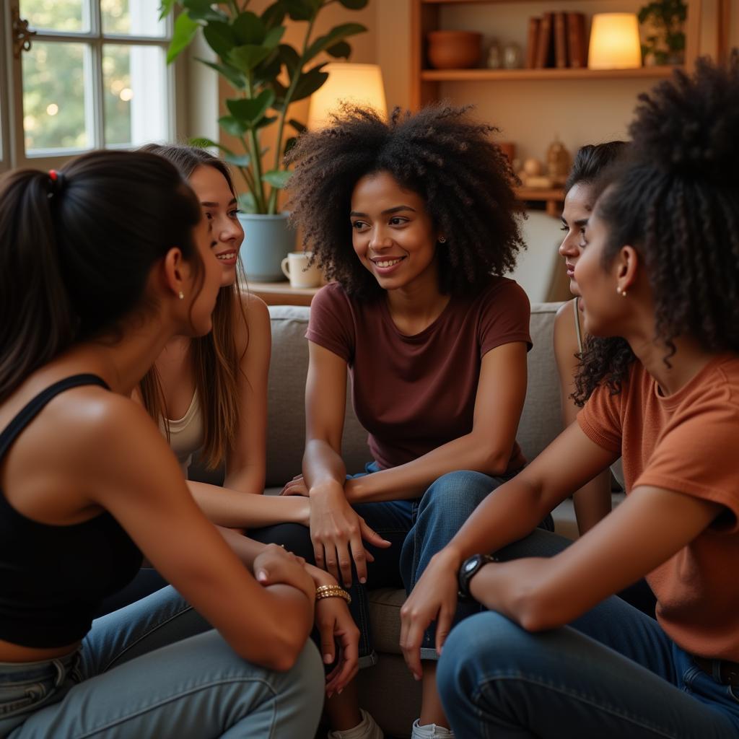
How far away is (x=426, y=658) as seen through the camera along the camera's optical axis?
157 centimetres

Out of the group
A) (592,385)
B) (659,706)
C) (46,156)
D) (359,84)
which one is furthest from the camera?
(359,84)

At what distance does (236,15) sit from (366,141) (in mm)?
1804

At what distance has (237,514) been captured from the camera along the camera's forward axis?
179cm

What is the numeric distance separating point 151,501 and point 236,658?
250 millimetres

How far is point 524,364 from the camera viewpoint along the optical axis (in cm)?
194

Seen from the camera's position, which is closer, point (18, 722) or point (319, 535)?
point (18, 722)

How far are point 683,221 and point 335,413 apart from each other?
947 millimetres

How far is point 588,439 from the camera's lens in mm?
1575

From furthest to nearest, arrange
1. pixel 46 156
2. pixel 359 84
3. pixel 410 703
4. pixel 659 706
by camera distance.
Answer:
pixel 359 84
pixel 46 156
pixel 410 703
pixel 659 706

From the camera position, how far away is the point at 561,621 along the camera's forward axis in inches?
48.4

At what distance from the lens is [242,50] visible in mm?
3410

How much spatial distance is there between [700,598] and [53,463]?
814 millimetres

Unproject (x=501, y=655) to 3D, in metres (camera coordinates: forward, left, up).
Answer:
(1.23, -0.16, -0.34)

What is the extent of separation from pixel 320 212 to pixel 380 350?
32 cm

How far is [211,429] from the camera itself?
192cm

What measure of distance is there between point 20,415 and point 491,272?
3.75 feet

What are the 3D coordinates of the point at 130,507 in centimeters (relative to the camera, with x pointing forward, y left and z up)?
(117, 27, -16)

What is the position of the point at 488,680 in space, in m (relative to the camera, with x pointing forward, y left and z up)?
(1.23, -0.14, -0.37)

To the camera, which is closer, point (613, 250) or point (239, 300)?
point (613, 250)

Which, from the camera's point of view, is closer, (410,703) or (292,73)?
(410,703)

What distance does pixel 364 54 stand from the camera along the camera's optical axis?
4.95m

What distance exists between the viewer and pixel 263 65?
12.0 ft
